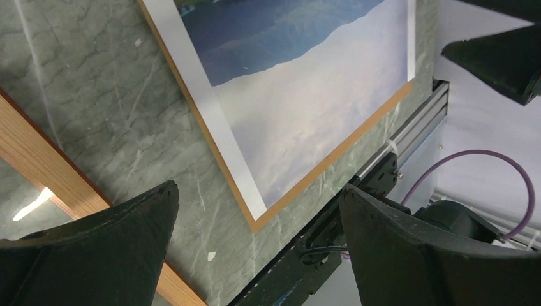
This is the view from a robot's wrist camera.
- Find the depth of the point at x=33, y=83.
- About 134 millimeters
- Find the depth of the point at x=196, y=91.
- About 185 millimeters
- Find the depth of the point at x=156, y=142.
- About 183 millimeters
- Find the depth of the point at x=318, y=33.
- About 242 millimeters
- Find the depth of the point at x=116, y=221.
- About 89 millimeters
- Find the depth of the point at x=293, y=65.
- About 235 millimeters
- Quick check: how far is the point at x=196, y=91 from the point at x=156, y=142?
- About 43 millimeters
